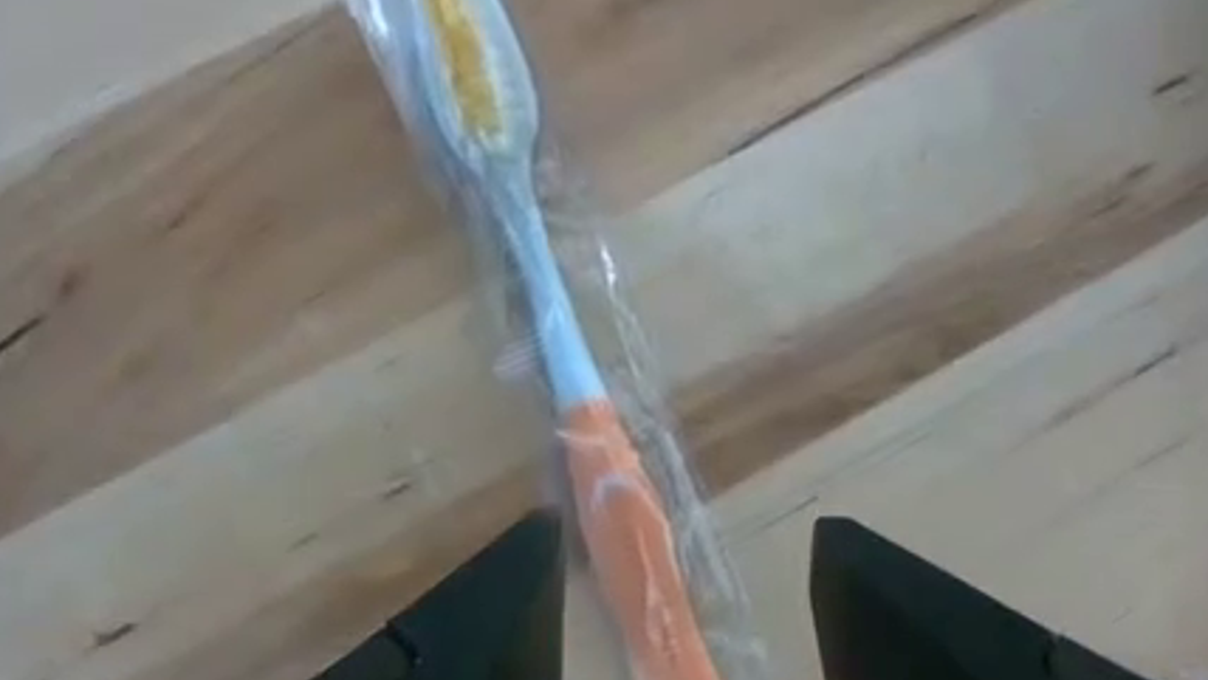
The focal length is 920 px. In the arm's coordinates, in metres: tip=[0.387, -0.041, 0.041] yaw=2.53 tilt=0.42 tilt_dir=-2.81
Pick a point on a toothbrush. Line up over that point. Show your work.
Toothbrush: at (475, 88)
Where the gripper would land: (620, 529)
Gap right in the picture ~ -0.021 m
Gap up in the picture ~ 0.062 m
Picture right, in the arm's axes = (cos(yaw), sin(yaw)) = (cos(2.53), sin(2.53)) = (-0.819, 0.574)
Picture up, in the arm's axes = (-sin(yaw), cos(yaw)) = (-0.574, -0.819)
Move = gap right * picture right + gap up * picture up = -0.021 * (-0.819, 0.574) + 0.062 * (-0.574, -0.819) = (-0.018, -0.063) m
Target = tip + move = (0.387, -0.041) + (-0.018, -0.063) = (0.369, -0.104) m
Distance to move = sqrt((-0.018)**2 + (-0.063)**2) = 0.066 m
Lined up before the move (within 0.02 m)? 0.066 >= 0.02, so no
